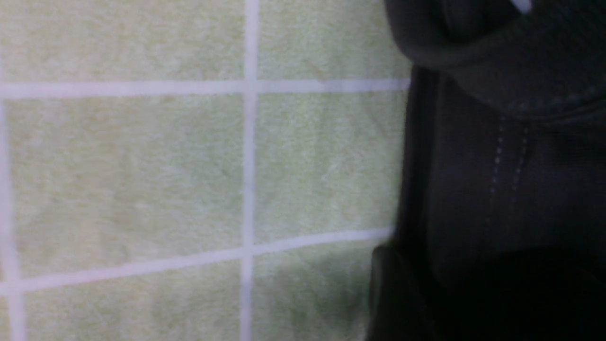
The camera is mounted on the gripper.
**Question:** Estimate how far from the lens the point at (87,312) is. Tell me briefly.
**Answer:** Roughly 3.7 inches from the viewpoint.

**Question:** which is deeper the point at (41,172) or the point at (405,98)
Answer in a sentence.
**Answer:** That would be the point at (405,98).

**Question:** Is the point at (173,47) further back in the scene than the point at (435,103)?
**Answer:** No.

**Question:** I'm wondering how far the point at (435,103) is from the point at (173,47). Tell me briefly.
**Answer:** 2.6 inches or so.

